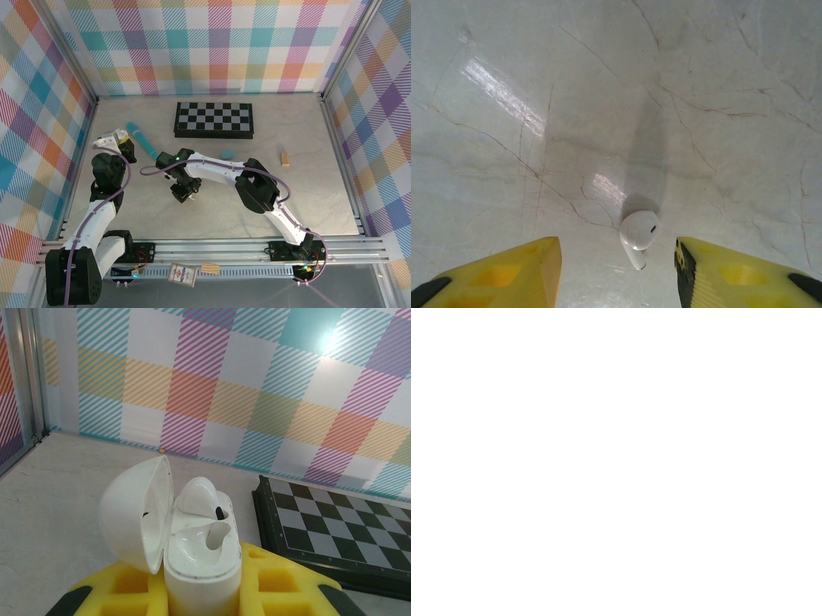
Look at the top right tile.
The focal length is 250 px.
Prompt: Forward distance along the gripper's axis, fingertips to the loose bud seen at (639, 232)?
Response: 1.7 cm

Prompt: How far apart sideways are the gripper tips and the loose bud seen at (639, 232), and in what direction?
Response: 1.0 cm to the right

